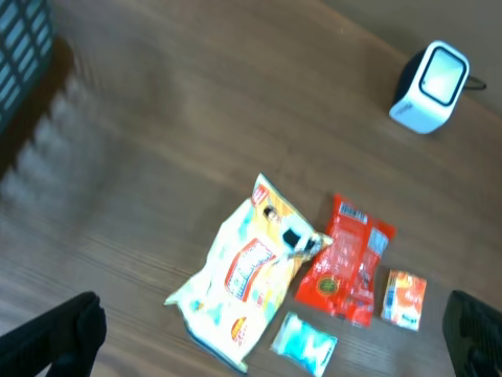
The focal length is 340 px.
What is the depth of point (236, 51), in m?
0.513
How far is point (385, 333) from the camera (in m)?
0.499
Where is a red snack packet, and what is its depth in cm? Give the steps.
Location: (335, 291)
Edge pixels: (330, 314), (369, 217)
Span in pixels = √((369 - 330)² + (314 - 217)²) = 105 px
Actual span ≈ 14.6 cm
Depth = focal length · actual span / span in pixels = 340 · 14.6 / 105 = 47.3 cm
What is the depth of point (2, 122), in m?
0.355
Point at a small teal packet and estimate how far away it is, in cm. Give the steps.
Location: (305, 345)
Edge pixels: (279, 330), (329, 358)
Span in pixels = √((329 - 279)² + (358 - 330)²) = 57 px
Actual span ≈ 7.4 cm
Depth = focal length · actual span / span in pixels = 340 · 7.4 / 57 = 44.1 cm
